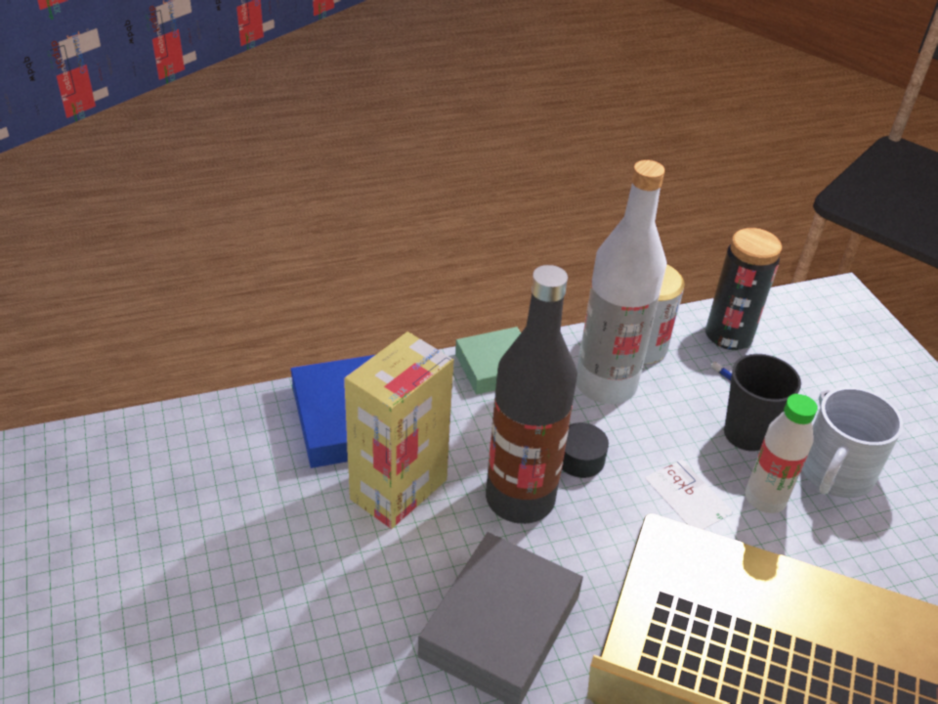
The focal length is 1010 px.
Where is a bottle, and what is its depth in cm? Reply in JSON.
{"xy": [782, 456], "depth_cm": 102.5}
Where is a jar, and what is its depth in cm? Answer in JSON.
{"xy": [743, 288], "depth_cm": 120.1}
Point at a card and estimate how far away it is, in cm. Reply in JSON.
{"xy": [689, 495], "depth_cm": 109.5}
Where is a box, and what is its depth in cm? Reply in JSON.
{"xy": [398, 427], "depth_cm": 94.7}
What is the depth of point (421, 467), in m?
1.029
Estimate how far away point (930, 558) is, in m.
1.050
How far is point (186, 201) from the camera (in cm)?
288.7
